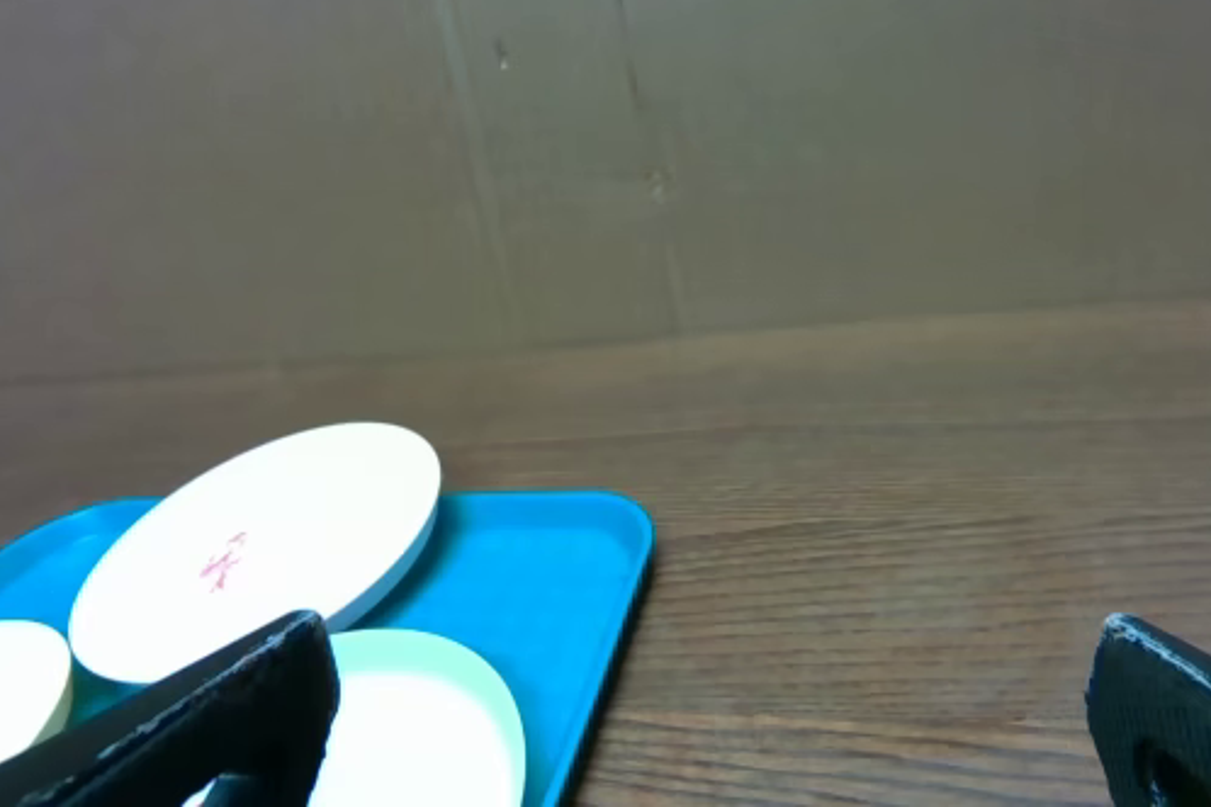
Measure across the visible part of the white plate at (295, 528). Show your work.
Actual size: about 18.5 cm
Edge pixels: (75, 599), (436, 498)
Size in the image = sqrt((436 - 75)^2 + (599 - 498)^2) = 375 px
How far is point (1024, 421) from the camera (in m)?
0.451
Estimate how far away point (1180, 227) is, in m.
0.539
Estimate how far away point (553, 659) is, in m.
0.340
